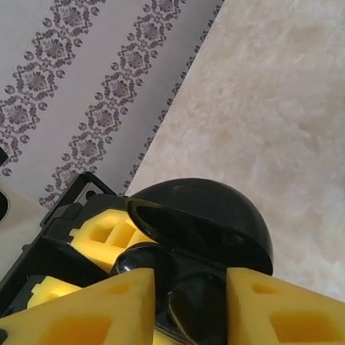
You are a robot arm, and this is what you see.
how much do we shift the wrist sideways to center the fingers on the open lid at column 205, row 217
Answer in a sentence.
My estimate is 3 millimetres to the right.
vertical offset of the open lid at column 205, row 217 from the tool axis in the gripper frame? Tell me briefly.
Should be 12 millimetres up.
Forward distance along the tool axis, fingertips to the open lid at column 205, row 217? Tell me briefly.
11 millimetres from the fingertips.
